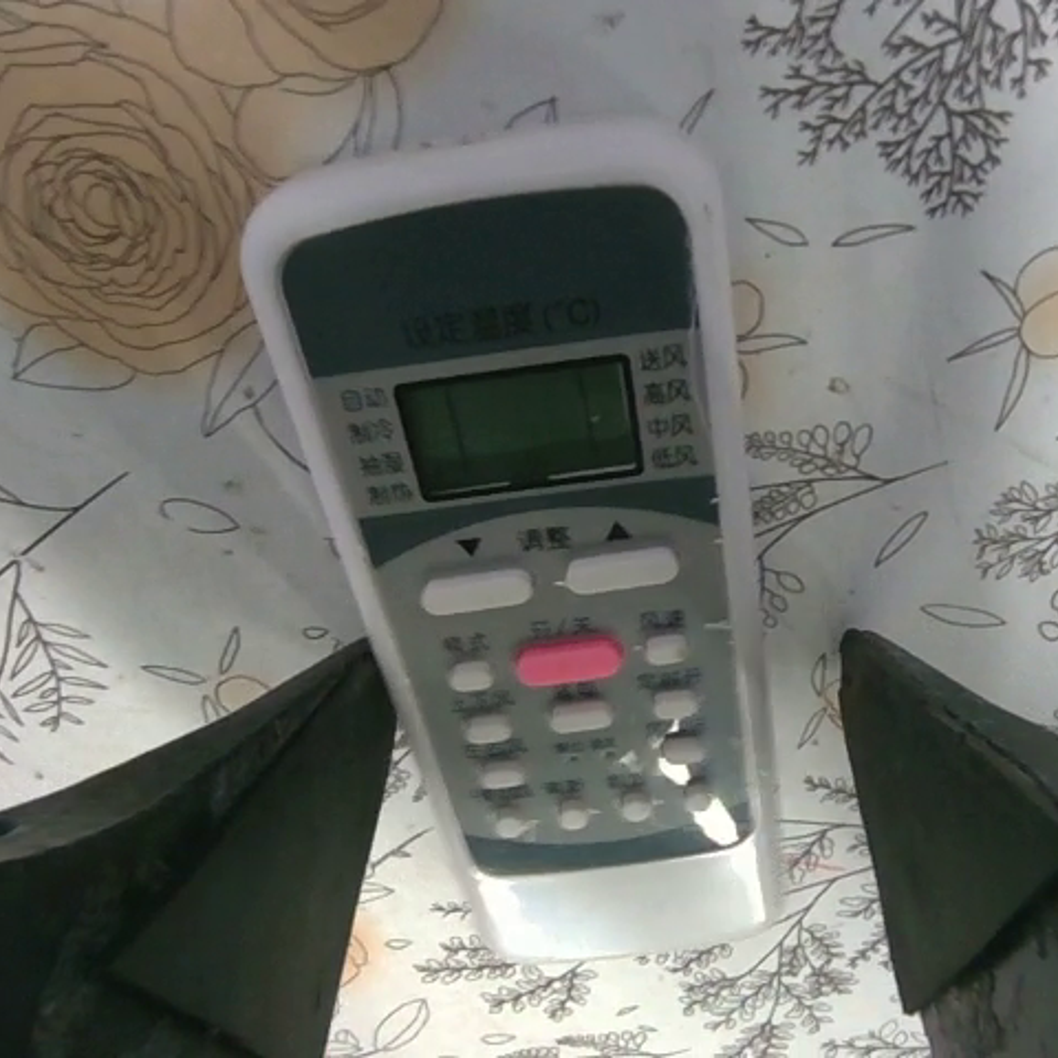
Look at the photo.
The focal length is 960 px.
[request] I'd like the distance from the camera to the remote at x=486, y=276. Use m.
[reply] 0.10 m.
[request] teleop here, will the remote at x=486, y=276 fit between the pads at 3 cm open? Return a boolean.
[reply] False
